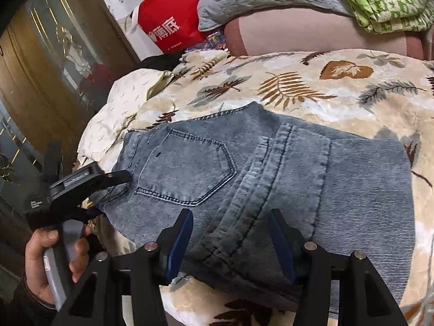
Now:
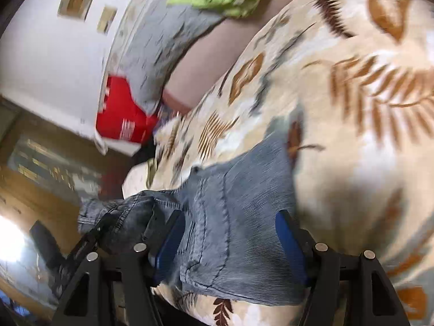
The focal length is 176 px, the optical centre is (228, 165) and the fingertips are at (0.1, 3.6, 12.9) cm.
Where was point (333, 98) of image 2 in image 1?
out of view
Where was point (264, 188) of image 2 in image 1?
[388, 185]
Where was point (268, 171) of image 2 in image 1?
[391, 171]
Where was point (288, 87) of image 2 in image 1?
[404, 116]
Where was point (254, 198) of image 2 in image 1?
[373, 190]
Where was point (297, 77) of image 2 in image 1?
[420, 117]
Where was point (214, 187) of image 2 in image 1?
[311, 145]
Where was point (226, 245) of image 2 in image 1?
[312, 229]
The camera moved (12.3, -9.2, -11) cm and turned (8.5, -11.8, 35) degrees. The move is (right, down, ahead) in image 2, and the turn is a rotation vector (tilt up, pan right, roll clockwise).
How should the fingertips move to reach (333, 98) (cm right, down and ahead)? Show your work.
Match in image 1: out of view, so can't triangulate
Depth ≈ 15.2 cm
Right of the camera ≈ 11.1 cm
Down from the camera ≈ -7.1 cm
From the fingertips = (right, down, depth) - fingertips = (11.1, -7.1, 15.2) - (0.1, 3.6, 12.9) = (11.0, -10.7, 2.3) cm
If I closed now, would that point be between the fingertips? no
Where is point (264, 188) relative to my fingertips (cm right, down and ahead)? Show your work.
Match in image 1: (388, 185)
Lens distortion: too large to triangulate
Depth ≈ 19.9 cm
Right of the camera = (x - centre x) * depth / focal length = (264 - 228) * 19.9 / 176 = 4.1 cm
Down from the camera = (y - centre y) * depth / focal length = (188 - 165) * 19.9 / 176 = 2.6 cm
From the fingertips = (right, down, depth) - fingertips = (4.1, 2.6, 19.9) - (0.1, 3.6, 12.9) = (4.0, -1.0, 7.0) cm
If I closed now, would that point be between the fingertips? no
